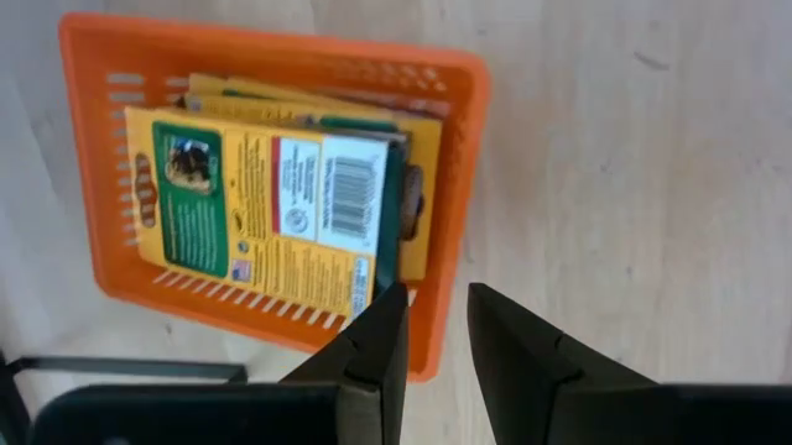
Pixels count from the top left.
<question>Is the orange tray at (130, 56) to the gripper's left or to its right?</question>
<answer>Left</answer>
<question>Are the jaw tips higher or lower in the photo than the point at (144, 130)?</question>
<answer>Lower</answer>
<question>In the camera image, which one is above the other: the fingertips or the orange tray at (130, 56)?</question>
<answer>The orange tray at (130, 56)</answer>
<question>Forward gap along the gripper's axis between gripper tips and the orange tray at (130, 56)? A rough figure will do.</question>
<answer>About 8 centimeters</answer>
